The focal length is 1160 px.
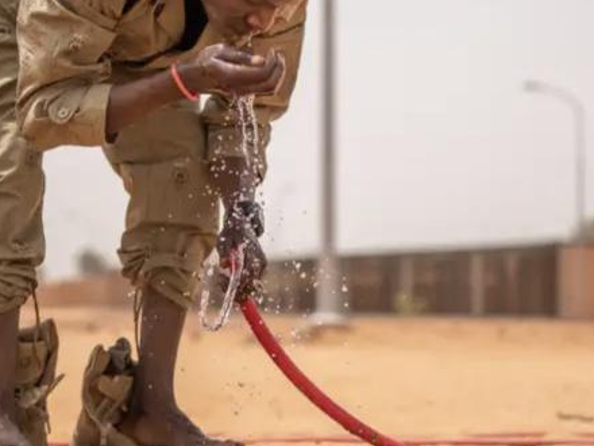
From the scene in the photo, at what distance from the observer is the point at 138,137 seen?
3.18 metres

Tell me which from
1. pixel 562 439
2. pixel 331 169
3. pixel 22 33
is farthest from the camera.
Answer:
pixel 331 169

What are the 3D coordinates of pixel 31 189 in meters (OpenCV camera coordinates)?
(-0.66, -0.08, 2.89)

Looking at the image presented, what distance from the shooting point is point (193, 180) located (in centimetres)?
323

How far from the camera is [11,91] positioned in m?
2.94

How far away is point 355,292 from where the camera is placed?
30.4 meters

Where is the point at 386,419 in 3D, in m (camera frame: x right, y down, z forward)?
(0.40, 0.88, 5.25)

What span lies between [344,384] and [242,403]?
1.18m

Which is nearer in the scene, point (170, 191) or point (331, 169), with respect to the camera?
point (170, 191)

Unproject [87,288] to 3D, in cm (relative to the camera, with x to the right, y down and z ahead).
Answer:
(-709, 220, 3908)

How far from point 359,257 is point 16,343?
27834 millimetres

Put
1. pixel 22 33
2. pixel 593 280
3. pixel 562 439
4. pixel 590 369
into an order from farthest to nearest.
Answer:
1. pixel 593 280
2. pixel 590 369
3. pixel 562 439
4. pixel 22 33

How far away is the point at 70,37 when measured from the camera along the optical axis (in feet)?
8.80

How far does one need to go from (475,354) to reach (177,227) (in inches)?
309

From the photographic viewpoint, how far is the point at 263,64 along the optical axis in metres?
2.41

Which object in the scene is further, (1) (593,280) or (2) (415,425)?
(1) (593,280)

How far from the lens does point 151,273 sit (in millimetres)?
3209

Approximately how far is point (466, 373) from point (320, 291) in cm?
553

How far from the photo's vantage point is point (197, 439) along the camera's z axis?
3.15 metres

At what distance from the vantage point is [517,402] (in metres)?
6.07

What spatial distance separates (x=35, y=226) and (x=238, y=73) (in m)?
0.81

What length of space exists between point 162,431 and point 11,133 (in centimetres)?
91

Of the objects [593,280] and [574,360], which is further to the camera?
[593,280]
